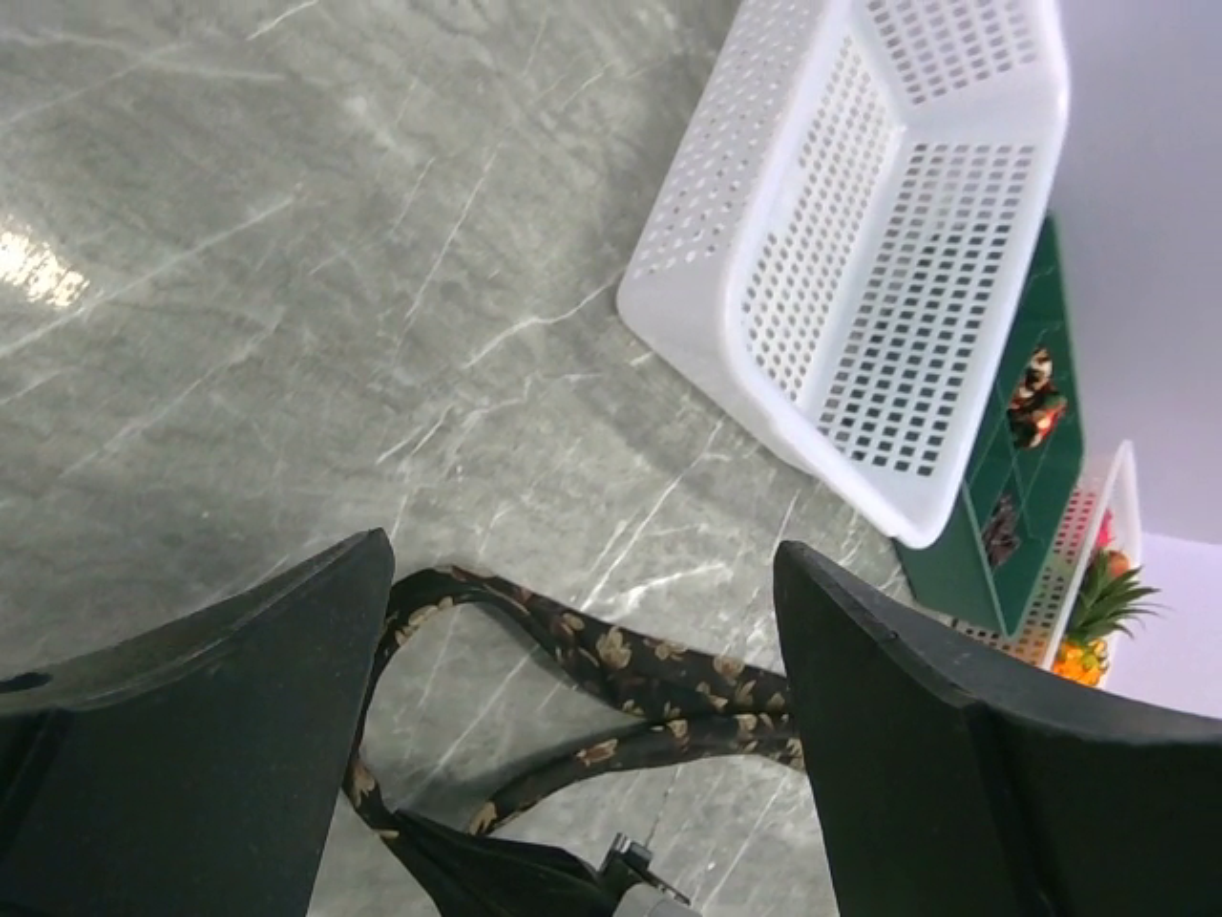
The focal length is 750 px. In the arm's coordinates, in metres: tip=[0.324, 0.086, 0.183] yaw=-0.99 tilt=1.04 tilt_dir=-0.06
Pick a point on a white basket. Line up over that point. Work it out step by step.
White basket: pixel (829, 266)
Going straight down, the gripper lands at: (259, 469)
Error right in the image ≈ 0.369 m
Error up in the image ≈ 0.110 m
Image right, in the arm's axes = (cos(yaw), sin(yaw)) = (cos(-0.99), sin(-0.99)) = (0.549, -0.836)
Image up, in the arm's axes = (-sin(yaw), cos(yaw)) = (0.836, 0.549)
Move = error right × image right + error up × image up = 0.369 × (0.549, -0.836) + 0.110 × (0.836, 0.549) = (0.295, -0.248) m
Goal = tip + move = (0.324, 0.086) + (0.295, -0.248) = (0.619, -0.162) m
Length of the move = √(0.295² + (-0.248)²) = 0.385 m
Lined up to begin with (within 0.02 m)? 0.385 ≥ 0.02, so no
